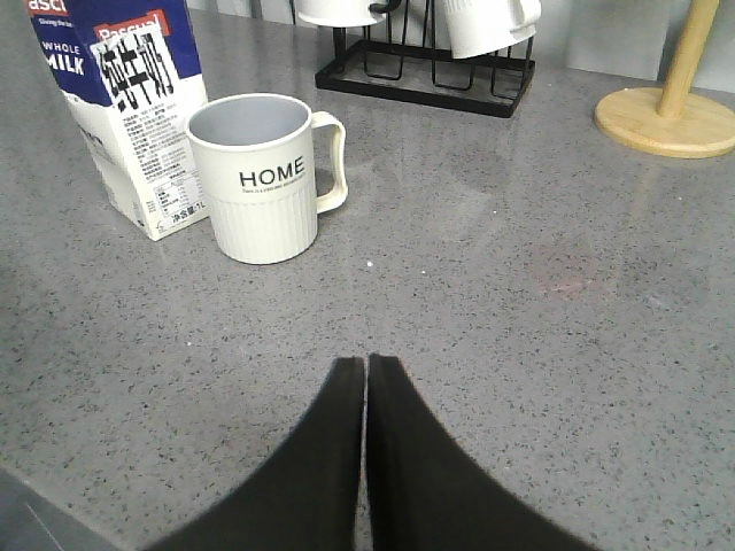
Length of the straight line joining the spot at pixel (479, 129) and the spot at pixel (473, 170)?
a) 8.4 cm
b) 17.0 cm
a) 8.4 cm
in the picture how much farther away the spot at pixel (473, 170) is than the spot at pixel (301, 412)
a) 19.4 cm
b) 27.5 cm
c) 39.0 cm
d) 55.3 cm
a) 19.4 cm
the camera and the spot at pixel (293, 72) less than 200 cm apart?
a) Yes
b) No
a) Yes
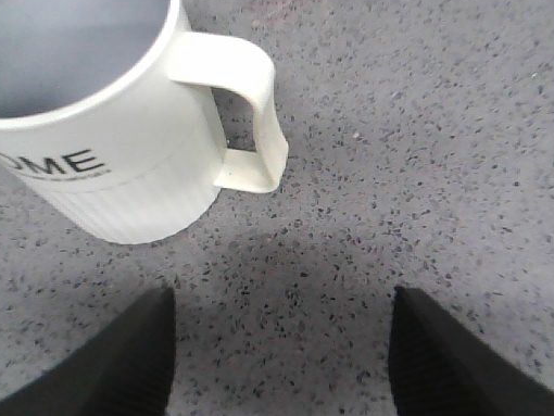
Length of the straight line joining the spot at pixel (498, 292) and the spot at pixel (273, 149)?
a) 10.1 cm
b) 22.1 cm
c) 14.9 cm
a) 10.1 cm
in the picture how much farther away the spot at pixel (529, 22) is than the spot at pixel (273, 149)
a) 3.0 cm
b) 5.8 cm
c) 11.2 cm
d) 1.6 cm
b) 5.8 cm
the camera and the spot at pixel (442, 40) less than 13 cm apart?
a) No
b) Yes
a) No
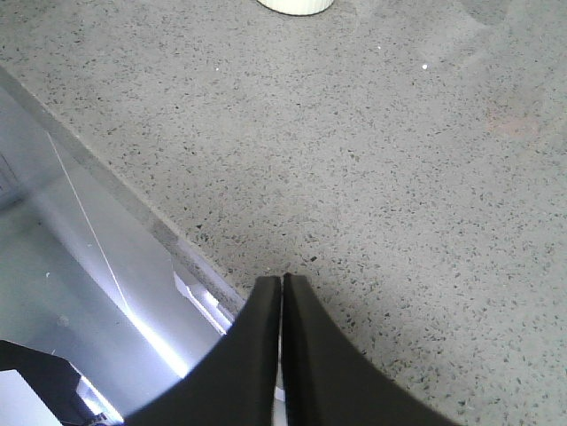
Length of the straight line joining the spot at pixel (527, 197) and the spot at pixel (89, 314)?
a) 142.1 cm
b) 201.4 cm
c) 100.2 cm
c) 100.2 cm
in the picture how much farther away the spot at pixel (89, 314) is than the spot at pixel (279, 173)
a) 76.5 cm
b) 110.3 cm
a) 76.5 cm
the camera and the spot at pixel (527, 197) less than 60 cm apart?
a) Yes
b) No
a) Yes
